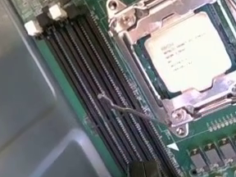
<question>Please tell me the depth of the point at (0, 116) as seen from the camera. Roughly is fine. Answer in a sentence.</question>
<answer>In camera coordinates, the point at (0, 116) has a depth of 0.17 m.</answer>
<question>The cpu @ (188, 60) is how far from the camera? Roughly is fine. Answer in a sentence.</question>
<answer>The estimated depth of the cpu @ (188, 60) from the camera is 0.19 m.</answer>
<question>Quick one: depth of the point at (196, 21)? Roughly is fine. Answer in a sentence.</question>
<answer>The camera is separated from the point at (196, 21) by 0.19 m.</answer>
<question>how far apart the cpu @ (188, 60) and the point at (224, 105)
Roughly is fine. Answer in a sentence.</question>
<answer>Taking depth into account, the cpu @ (188, 60) and the point at (224, 105) are 0.04 m apart.</answer>
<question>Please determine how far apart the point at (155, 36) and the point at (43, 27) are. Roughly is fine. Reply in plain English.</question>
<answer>Straight-line distance, the point at (155, 36) to the point at (43, 27): 0.07 m.</answer>
